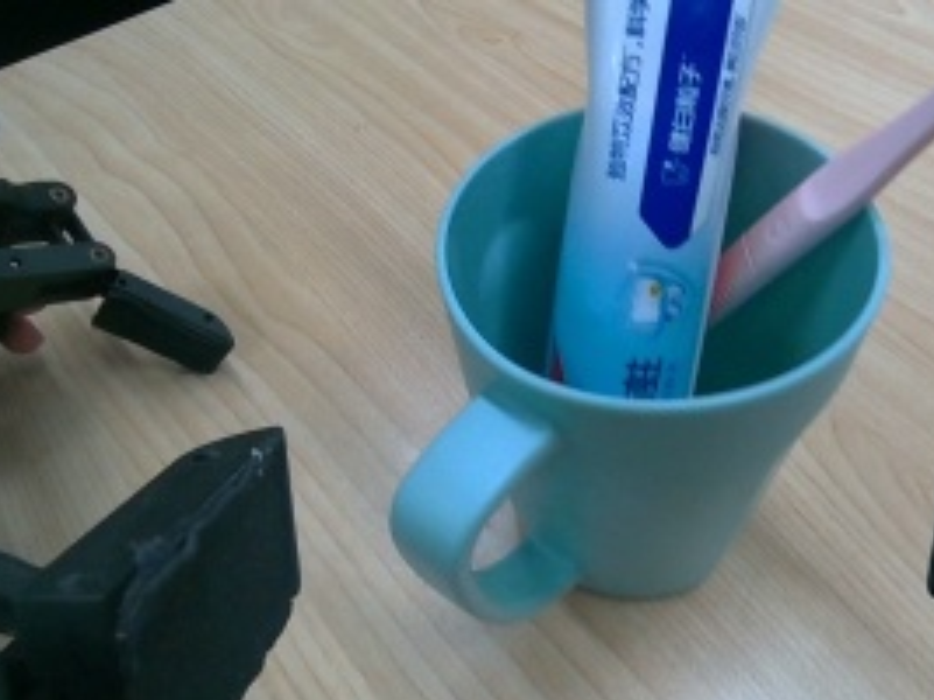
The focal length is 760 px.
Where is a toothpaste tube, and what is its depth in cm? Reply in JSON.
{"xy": [676, 47], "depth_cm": 13.0}
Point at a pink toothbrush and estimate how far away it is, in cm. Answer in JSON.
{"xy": [841, 187], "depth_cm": 14.2}
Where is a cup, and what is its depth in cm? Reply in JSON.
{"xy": [627, 477], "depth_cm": 14.2}
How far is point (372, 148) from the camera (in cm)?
33.4
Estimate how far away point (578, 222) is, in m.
0.151
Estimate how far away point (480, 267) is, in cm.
17.5
